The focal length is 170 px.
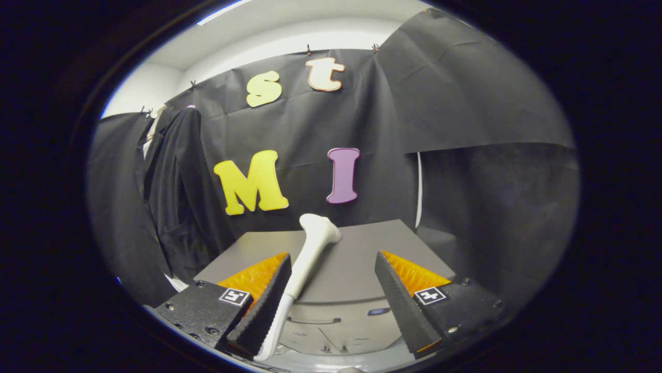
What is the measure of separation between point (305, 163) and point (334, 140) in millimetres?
189

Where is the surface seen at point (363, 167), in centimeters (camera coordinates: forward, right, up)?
(81.2, 13.6, 12.7)

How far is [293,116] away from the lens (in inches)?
28.76

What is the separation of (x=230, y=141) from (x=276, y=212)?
52.3 cm

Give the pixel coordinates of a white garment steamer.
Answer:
(310,248)

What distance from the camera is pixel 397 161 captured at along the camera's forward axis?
30.02 inches

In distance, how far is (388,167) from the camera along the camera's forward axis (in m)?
0.777

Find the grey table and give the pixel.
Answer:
(362,248)

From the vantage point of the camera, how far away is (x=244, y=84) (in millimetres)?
672

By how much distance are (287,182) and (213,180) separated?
0.476 metres

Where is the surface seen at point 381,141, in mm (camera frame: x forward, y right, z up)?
(755, 223, 264)

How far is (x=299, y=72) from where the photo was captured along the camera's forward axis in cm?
68.0

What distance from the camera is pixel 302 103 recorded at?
2.332 feet

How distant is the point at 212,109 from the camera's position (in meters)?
0.690

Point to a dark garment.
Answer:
(173, 191)

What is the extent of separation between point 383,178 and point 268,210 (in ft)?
2.048

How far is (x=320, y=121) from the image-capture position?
2.433 feet
